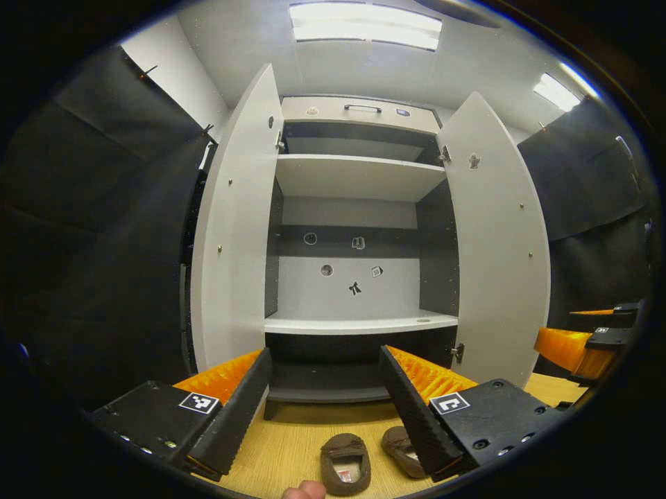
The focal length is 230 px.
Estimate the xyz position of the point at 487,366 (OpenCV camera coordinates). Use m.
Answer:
(0.302, 0.255, 0.292)

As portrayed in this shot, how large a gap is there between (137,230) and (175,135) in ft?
1.913

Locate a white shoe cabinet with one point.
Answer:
[363, 322]

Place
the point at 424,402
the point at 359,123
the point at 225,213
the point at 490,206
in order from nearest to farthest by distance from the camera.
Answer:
1. the point at 424,402
2. the point at 225,213
3. the point at 490,206
4. the point at 359,123

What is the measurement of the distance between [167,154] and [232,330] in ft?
3.382

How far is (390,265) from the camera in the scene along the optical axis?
2.429 feet

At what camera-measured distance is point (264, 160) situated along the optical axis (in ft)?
1.322

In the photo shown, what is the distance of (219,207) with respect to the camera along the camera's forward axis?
227 mm

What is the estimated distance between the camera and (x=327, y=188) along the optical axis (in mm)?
691

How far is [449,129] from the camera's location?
46.2 cm

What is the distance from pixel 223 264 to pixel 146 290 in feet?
2.527

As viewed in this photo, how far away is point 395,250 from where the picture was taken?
746 mm

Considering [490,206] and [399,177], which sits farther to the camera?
[399,177]

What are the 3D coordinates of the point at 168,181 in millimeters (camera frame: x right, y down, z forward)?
(-769, -372, 788)

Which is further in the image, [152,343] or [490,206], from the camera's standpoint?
[152,343]

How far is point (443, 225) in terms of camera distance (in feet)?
1.845

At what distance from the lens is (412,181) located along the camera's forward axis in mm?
601

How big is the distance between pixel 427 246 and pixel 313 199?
422 millimetres
